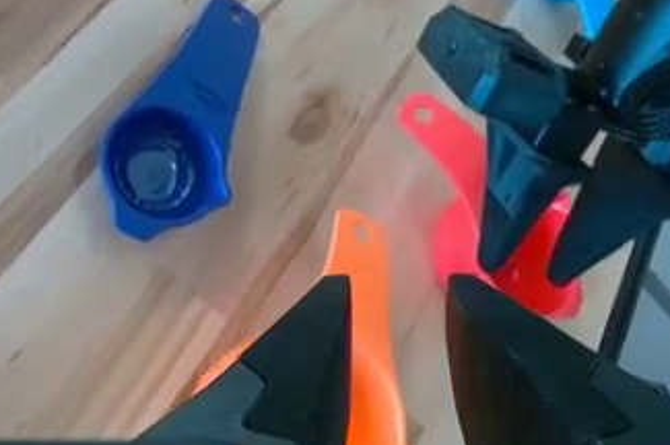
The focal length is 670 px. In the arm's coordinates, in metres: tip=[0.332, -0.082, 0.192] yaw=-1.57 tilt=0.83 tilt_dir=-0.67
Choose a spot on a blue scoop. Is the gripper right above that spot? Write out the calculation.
Blue scoop: at (168, 137)
Where the gripper would land: (94, 347)
Offset right in the picture ~ 0.020 m
Offset up in the picture ~ 0.091 m
Picture right, in the arm's axes = (cos(yaw), sin(yaw)) = (cos(-1.57), sin(-1.57)) = (0.001, -1.000)
Picture up, in the arm's axes = (-sin(yaw), cos(yaw)) = (1.000, 0.001)
Move = offset right * picture right + offset up * picture up = 0.020 * (0.001, -1.000) + 0.091 * (1.000, 0.001) = (0.091, -0.020) m
Target = tip + move = (0.332, -0.082) + (0.091, -0.020) = (0.423, -0.102) m
Distance to move = sqrt(0.091**2 + (-0.020)**2) = 0.093 m
Lined up (within 0.02 m)? 0.093 >= 0.02, so no
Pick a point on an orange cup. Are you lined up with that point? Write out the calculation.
Orange cup: at (361, 256)
Where the gripper would land: (94, 347)
Offset right in the picture ~ 0.099 m
Offset up in the picture ~ 0.040 m
Picture right, in the arm's axes = (cos(yaw), sin(yaw)) = (cos(-1.57), sin(-1.57)) = (0.001, -1.000)
Picture up, in the arm's axes = (-sin(yaw), cos(yaw)) = (1.000, 0.001)
Move = offset right * picture right + offset up * picture up = 0.099 * (0.001, -1.000) + 0.040 * (1.000, 0.001) = (0.040, -0.099) m
Target = tip + move = (0.332, -0.082) + (0.040, -0.099) = (0.372, -0.181) m
Distance to move = sqrt(0.040**2 + (-0.099)**2) = 0.107 m
Lined up (within 0.02 m)? 0.107 >= 0.02, so no
